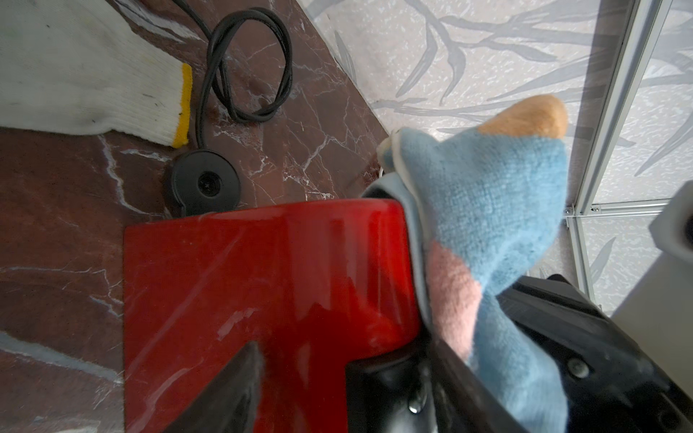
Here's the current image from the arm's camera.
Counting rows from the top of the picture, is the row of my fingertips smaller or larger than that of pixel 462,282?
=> The row number is larger for the fingertips.
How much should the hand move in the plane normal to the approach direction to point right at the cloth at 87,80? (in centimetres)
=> Move the gripper 17.3 cm left and 9.0 cm up.
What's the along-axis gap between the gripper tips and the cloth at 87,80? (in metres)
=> That'd be 0.122 m.
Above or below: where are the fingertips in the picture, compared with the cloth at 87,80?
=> The fingertips appear below the cloth at 87,80 in the picture.
